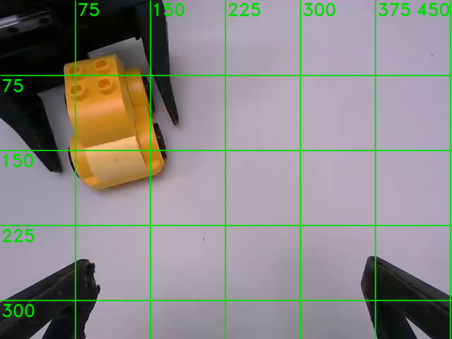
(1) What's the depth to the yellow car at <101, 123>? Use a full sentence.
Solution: From where the picture was taken, the yellow car at <101, 123> is about 16.2 cm away.
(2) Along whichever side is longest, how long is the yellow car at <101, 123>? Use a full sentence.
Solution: Measured end to end, the yellow car at <101, 123> is approximately 8.0 cm.
